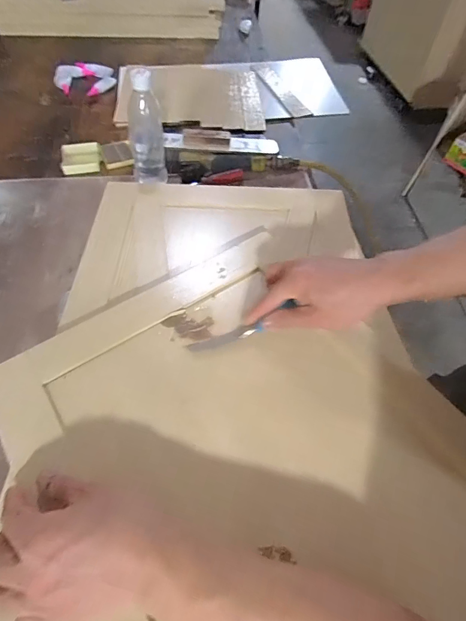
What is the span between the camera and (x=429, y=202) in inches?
75.76

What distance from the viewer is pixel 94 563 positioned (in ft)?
0.79

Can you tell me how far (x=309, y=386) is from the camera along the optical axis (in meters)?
0.38

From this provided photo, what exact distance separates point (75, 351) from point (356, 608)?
33.6cm

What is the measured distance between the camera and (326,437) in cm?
35.2

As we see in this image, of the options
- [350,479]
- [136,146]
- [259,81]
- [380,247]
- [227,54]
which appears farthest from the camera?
[380,247]

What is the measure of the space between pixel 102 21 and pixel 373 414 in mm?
1269

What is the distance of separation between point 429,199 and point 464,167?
1.050ft

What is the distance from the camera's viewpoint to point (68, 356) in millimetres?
385

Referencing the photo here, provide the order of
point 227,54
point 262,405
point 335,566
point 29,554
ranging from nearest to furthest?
point 29,554, point 335,566, point 262,405, point 227,54

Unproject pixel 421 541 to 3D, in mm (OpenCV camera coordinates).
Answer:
(162, 199, 303)

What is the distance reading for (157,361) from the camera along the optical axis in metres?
0.39

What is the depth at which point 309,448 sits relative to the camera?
0.35 metres

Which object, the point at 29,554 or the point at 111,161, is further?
the point at 111,161

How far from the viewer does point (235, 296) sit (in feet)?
1.43

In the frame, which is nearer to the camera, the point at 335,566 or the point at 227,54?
the point at 335,566

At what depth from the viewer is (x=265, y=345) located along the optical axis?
401 mm

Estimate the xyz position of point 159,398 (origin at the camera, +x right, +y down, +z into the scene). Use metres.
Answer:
(-0.077, 0.093, 0.369)

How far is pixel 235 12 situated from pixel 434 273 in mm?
1268

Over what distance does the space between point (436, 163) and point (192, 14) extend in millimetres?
1354

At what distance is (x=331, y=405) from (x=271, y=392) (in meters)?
0.06

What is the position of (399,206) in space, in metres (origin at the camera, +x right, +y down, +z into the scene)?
(0.993, -0.619, 2.096)

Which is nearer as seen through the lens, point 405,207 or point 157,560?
point 157,560
